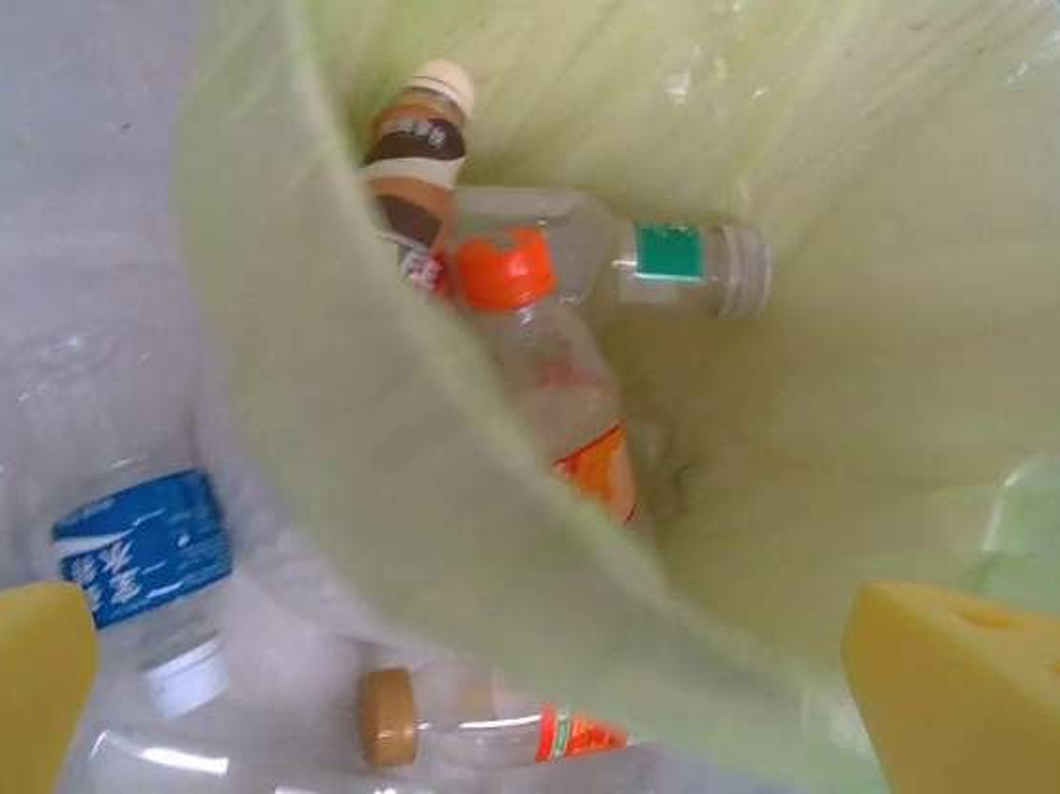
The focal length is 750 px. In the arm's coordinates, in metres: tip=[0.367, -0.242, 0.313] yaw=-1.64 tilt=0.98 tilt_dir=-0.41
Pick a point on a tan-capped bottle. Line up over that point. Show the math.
Tan-capped bottle: pixel (388, 714)
Going straight down, the gripper lands at: (193, 672)
Offset right in the image ~ 0.083 m
Offset up in the image ~ -0.016 m
Image right, in the arm's axes = (cos(yaw), sin(yaw)) = (cos(-1.64), sin(-1.64)) = (-0.069, -0.998)
Image up, in the arm's axes = (-sin(yaw), cos(yaw)) = (0.998, -0.069)
Move = offset right * image right + offset up * image up = 0.083 * (-0.069, -0.998) + (-0.016) * (0.998, -0.069) = (-0.022, -0.082) m
Target = tip + move = (0.367, -0.242) + (-0.022, -0.082) = (0.345, -0.324) m
Length of the move = sqrt((-0.022)**2 + (-0.082)**2) = 0.085 m
Lined up already (within 0.02 m)? 0.085 >= 0.02, so no
